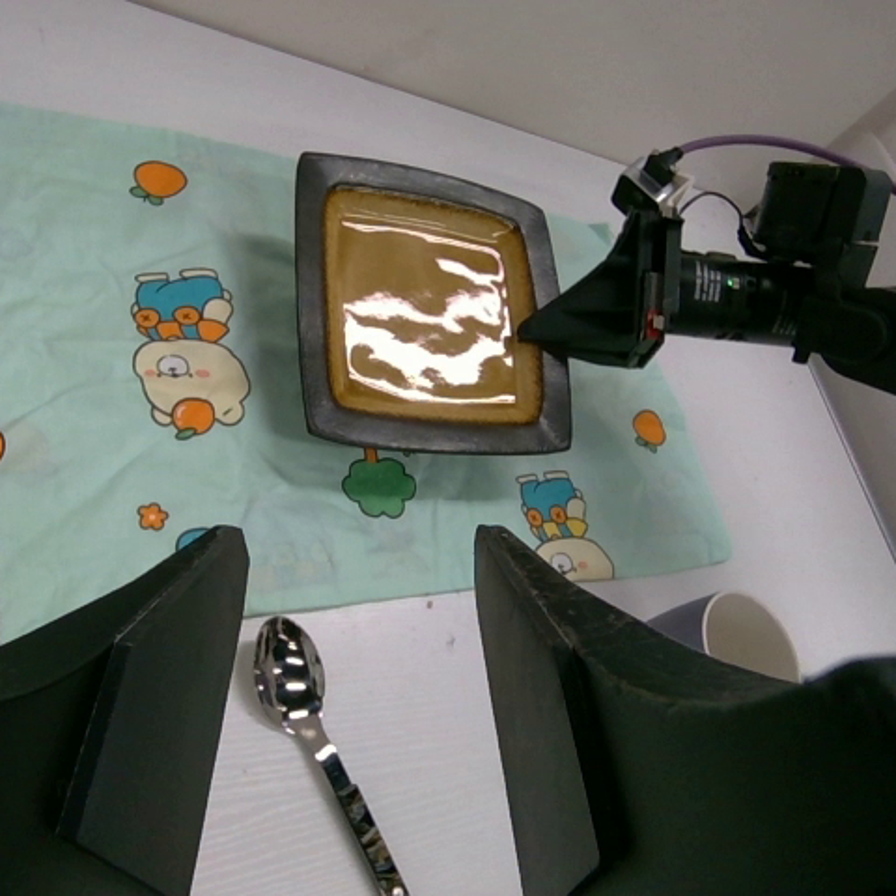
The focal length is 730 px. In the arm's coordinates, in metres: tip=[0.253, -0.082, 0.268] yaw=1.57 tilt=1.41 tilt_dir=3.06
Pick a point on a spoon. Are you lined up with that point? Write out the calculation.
Spoon: at (290, 672)
Where the gripper would land, going straight down: (135, 723)
Error right in the image ≈ 0.071 m
Error up in the image ≈ 0.027 m
Image right, in the arm's axes = (cos(yaw), sin(yaw)) = (cos(1.57), sin(1.57)) = (0.001, 1.000)
Image up, in the arm's axes = (-sin(yaw), cos(yaw)) = (-1.000, 0.001)
Move = error right × image right + error up × image up = 0.071 × (0.001, 1.000) + 0.027 × (-1.000, 0.001) = (-0.027, 0.071) m
Goal = tip + move = (0.253, -0.082) + (-0.027, 0.071) = (0.226, -0.011) m
Distance to move = √((-0.027)² + 0.071²) = 0.076 m
Lined up (within 0.02 m)? 0.076 ≥ 0.02, so no
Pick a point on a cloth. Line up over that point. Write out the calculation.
Cloth: at (148, 409)
Where the gripper would land, going straight down: (135, 723)
Error right in the image ≈ -0.020 m
Error up in the image ≈ 0.174 m
Image right, in the arm's axes = (cos(yaw), sin(yaw)) = (cos(1.57), sin(1.57)) = (0.001, 1.000)
Image up, in the arm's axes = (-sin(yaw), cos(yaw)) = (-1.000, 0.001)
Move = error right × image right + error up × image up = -0.020 × (0.001, 1.000) + 0.174 × (-1.000, 0.001) = (-0.174, -0.020) m
Goal = tip + move = (0.253, -0.082) + (-0.174, -0.020) = (0.079, -0.102) m
Distance to move = √((-0.174)² + (-0.020)²) = 0.175 m
Lined up to begin with (within 0.02 m)? 0.175 ≥ 0.02, so no
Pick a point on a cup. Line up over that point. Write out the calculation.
Cup: at (728, 626)
Where the gripper would land, going straight down: (135, 723)
Error right in the image ≈ 0.343 m
Error up in the image ≈ 0.068 m
Image right, in the arm's axes = (cos(yaw), sin(yaw)) = (cos(1.57), sin(1.57)) = (0.001, 1.000)
Image up, in the arm's axes = (-sin(yaw), cos(yaw)) = (-1.000, 0.001)
Move = error right × image right + error up × image up = 0.343 × (0.001, 1.000) + 0.068 × (-1.000, 0.001) = (-0.068, 0.343) m
Goal = tip + move = (0.253, -0.082) + (-0.068, 0.343) = (0.185, 0.261) m
Distance to move = √((-0.068)² + 0.343²) = 0.350 m
Lined up to begin with (within 0.02 m)? 0.350 ≥ 0.02, so no
